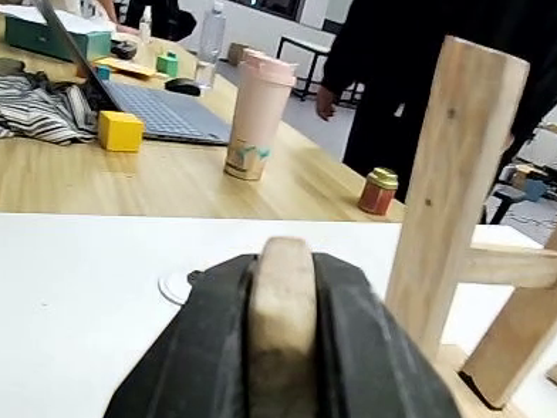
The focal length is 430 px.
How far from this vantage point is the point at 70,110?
0.648 meters

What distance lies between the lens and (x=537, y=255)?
276 millimetres

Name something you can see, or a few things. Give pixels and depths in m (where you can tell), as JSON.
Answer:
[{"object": "laptop", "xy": [147, 107]}, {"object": "cup", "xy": [257, 113], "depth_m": 0.629}]

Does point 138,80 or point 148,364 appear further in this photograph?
point 138,80

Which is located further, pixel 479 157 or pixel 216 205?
pixel 216 205

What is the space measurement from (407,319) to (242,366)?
0.213m

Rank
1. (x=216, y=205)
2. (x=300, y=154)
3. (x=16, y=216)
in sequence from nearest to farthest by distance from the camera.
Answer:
(x=16, y=216) → (x=216, y=205) → (x=300, y=154)

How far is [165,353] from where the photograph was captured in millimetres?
62

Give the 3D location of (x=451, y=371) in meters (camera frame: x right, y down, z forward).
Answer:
(0.146, 0.138, 0.363)

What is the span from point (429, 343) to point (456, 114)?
13.1cm

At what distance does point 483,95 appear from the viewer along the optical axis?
0.656ft

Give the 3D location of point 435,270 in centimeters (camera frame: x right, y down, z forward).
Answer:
(8.6, 3.4, 23.7)

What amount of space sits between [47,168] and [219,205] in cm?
21.3

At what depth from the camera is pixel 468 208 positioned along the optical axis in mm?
219

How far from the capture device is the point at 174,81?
1.115 m

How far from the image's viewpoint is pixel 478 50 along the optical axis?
203 mm

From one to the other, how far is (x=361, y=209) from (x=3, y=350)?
0.543m

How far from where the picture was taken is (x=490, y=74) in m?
0.196
